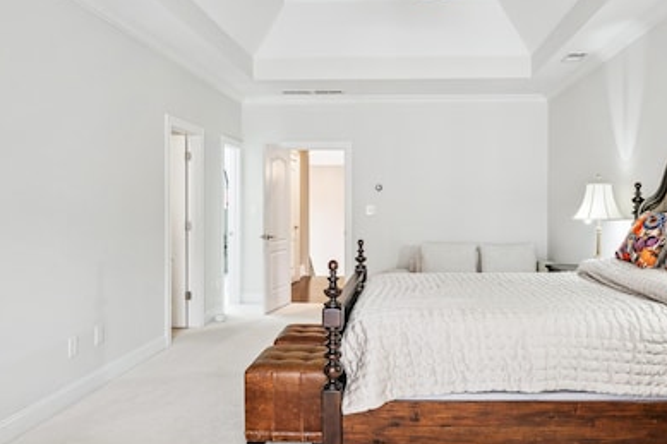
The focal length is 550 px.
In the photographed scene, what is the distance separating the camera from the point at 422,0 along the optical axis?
5.10m

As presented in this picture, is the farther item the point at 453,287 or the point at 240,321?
the point at 240,321

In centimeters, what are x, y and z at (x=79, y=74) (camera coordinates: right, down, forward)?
(-160, -94, 369)

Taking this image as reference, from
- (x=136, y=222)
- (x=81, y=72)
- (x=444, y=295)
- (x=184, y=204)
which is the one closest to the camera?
(x=444, y=295)

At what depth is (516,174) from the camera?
6.36 metres

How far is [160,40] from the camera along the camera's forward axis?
4.51 meters

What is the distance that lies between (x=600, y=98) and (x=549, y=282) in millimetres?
2113

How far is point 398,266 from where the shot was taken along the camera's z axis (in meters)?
6.47

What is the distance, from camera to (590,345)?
2.44 meters

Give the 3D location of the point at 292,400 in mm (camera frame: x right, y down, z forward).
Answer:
(-198, 895, 2813)

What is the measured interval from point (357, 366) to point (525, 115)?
4.70m

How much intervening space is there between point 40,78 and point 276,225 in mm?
3762

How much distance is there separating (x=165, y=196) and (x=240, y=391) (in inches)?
74.8

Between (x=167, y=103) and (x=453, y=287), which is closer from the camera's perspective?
(x=453, y=287)

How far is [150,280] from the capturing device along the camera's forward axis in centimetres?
464

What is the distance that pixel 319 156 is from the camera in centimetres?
1018

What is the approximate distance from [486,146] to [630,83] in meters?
2.32

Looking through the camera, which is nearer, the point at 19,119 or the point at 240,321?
the point at 19,119

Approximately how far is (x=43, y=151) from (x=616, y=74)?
13.8ft

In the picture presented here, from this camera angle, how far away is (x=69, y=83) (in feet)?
11.8

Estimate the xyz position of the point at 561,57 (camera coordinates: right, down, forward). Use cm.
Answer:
(198, -143, 464)

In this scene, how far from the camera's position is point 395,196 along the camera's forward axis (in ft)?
21.5

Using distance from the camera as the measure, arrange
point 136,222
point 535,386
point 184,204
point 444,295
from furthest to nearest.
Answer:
point 184,204, point 136,222, point 444,295, point 535,386
